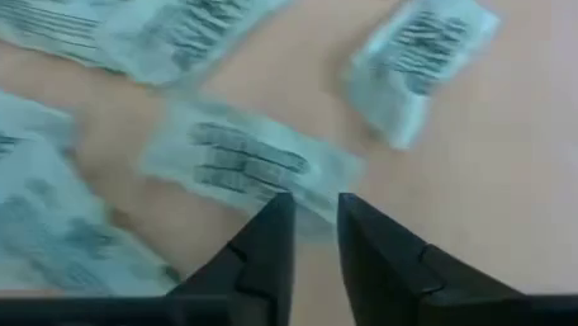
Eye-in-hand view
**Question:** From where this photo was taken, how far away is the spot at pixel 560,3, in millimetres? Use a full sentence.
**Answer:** Along the camera's viewing axis, the spot at pixel 560,3 is 139mm out.

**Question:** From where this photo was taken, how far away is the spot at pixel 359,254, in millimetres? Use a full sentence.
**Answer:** Along the camera's viewing axis, the spot at pixel 359,254 is 87mm out.

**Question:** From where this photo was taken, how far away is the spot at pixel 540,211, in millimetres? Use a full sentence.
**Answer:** Along the camera's viewing axis, the spot at pixel 540,211 is 126mm out.

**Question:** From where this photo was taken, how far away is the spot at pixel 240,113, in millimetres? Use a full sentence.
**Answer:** Along the camera's viewing axis, the spot at pixel 240,113 is 122mm out.

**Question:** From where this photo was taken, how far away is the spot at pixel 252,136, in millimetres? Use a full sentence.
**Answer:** Along the camera's viewing axis, the spot at pixel 252,136 is 120mm out.

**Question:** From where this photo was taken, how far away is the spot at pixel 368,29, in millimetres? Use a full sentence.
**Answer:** Along the camera's viewing axis, the spot at pixel 368,29 is 131mm out.

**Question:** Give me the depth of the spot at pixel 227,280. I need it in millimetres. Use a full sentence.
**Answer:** The z-distance from the camera to the spot at pixel 227,280 is 63mm.

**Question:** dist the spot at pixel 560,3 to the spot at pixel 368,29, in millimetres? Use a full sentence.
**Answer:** The 3D distance between the spot at pixel 560,3 and the spot at pixel 368,29 comes to 70mm.

